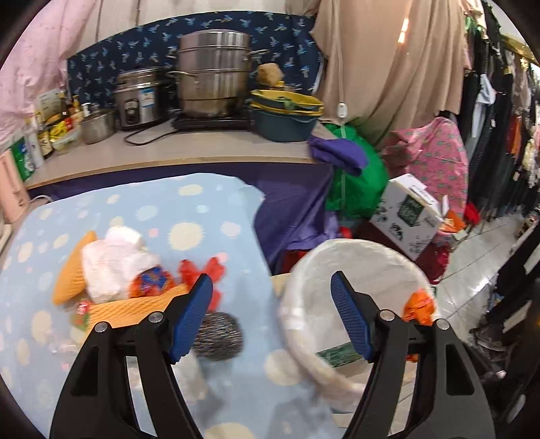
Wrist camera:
Operator: At which pixel can you see a blue dotted cloth, and how far away, in millimeters?
Robot: (x=189, y=209), 383 mm
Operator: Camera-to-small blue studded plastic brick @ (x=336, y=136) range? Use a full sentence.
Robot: I'd need a view that shows the small blue studded plastic brick, and this one doesn't.
Operator: Any bin in view?
Robot: Yep
Operator: how far away is the point at (x=138, y=284) from the camera in this shot
Use a full sentence.
Robot: Along the camera's viewing axis, the point at (x=138, y=284) is 200 mm out.
Operator: From the camera, how far is the counter @ (x=189, y=148)? Use a full sentence.
Robot: Relative to the camera, the counter @ (x=189, y=148) sits at a depth of 534 mm.
Operator: Is the point at (x=416, y=168) less than 600 mm out from the lens?
Robot: Nope
